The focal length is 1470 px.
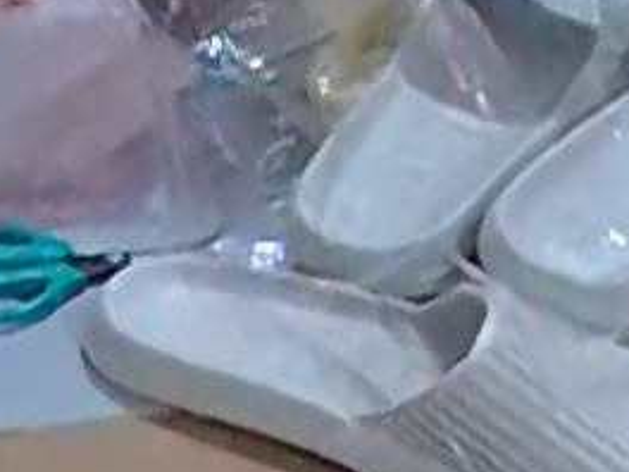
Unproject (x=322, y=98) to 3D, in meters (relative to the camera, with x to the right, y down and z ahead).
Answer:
(0.004, -0.067, 0.725)

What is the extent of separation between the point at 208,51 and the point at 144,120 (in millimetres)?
50

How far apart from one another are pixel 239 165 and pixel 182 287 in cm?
14.0

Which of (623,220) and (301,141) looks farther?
(301,141)

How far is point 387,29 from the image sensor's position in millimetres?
728

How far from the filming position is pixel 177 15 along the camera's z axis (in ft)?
2.912

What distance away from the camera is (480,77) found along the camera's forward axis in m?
0.707

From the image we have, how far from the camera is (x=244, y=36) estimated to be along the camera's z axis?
746 millimetres

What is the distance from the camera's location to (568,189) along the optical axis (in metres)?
0.640

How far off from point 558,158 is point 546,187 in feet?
0.062

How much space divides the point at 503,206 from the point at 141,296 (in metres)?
0.159

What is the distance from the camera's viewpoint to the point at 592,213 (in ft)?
2.058

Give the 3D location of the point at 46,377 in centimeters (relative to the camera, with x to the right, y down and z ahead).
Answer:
(-11.8, 6.2, 64.2)

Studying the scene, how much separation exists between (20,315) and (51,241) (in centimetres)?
3.8

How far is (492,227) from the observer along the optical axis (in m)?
0.623

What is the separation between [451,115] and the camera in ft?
2.231

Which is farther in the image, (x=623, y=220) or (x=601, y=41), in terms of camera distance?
(x=601, y=41)

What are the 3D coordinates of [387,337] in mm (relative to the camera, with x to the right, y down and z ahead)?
(31, 44, 640)

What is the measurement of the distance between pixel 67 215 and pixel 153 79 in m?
0.080

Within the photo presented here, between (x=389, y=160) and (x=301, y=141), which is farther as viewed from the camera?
(x=301, y=141)

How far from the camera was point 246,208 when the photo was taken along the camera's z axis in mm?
764
